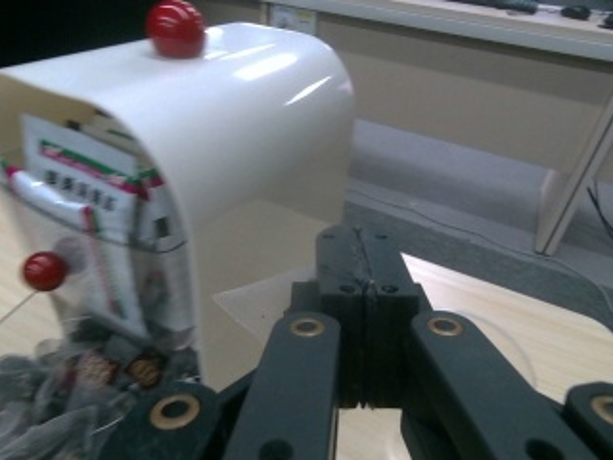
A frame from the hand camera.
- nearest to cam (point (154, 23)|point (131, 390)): Point (154, 23)
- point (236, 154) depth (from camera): 17cm
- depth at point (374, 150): 213cm
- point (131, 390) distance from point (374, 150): 202cm
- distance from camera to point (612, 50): 111cm
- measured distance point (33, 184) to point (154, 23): 9cm
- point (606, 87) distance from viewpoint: 117cm
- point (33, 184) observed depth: 17cm
